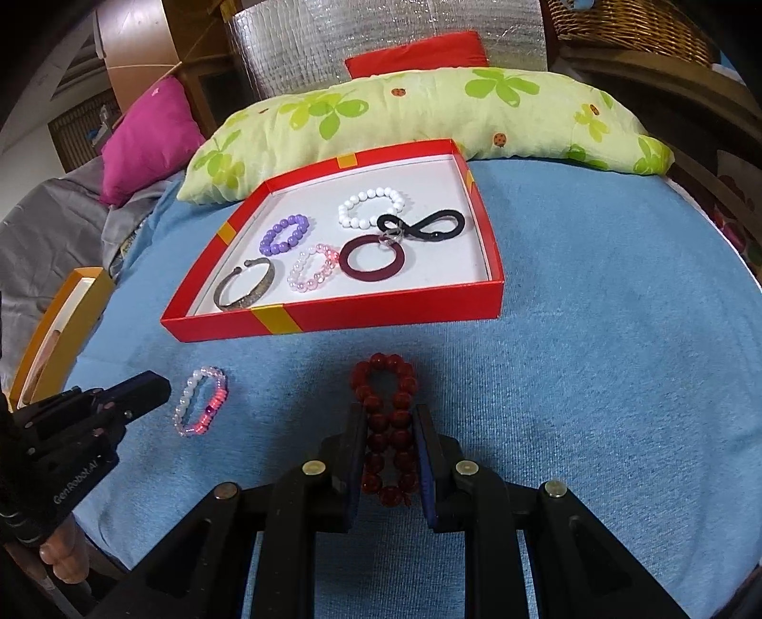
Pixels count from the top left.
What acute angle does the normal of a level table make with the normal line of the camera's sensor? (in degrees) Approx. 45 deg
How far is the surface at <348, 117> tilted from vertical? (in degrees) Approx. 29 deg
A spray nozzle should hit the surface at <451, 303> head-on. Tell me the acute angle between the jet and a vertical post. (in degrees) Approx. 88 deg
